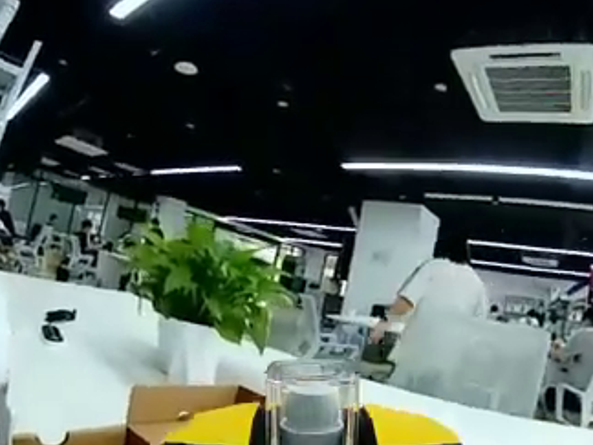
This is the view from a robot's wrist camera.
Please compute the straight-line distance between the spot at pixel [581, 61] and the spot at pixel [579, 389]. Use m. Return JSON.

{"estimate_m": 2.03}

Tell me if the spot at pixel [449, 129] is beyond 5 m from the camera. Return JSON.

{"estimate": false}

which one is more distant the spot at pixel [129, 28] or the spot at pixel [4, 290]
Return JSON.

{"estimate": "spot at pixel [129, 28]"}

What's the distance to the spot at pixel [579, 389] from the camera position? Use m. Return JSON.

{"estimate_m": 1.83}

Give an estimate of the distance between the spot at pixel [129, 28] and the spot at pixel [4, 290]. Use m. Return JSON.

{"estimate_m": 2.53}

